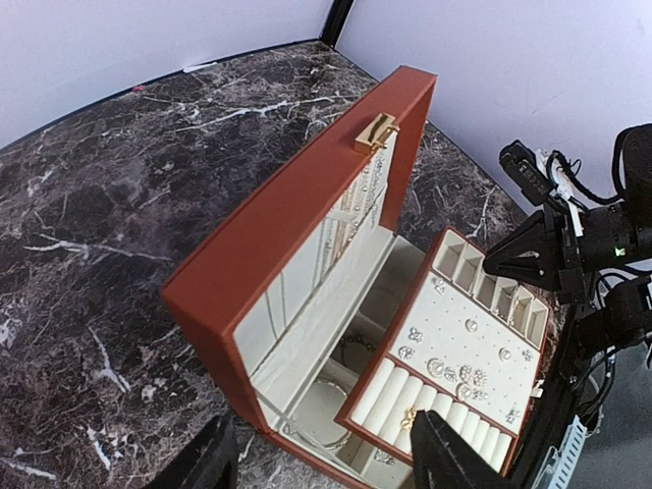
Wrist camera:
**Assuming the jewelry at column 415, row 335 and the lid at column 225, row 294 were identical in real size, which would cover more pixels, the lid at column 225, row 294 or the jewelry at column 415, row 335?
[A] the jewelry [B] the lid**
B

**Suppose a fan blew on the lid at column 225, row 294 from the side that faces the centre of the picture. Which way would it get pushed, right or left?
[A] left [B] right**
A

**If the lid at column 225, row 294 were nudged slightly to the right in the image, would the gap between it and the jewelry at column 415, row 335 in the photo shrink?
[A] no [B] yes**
B

